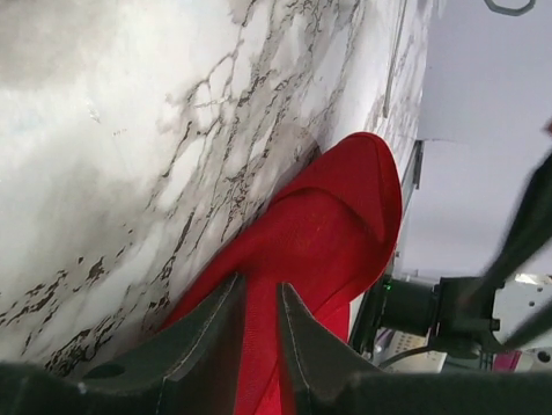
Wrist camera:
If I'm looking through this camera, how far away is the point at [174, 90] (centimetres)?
About 10.6 centimetres.
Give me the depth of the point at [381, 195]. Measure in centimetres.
Estimated at 21.6 centimetres.
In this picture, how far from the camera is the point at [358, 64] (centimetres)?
It's 27.1 centimetres away.
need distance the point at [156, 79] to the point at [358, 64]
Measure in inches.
7.7 inches or so.
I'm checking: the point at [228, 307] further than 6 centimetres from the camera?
Yes.
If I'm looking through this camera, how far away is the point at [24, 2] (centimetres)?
Roughly 6.8 centimetres from the viewpoint.
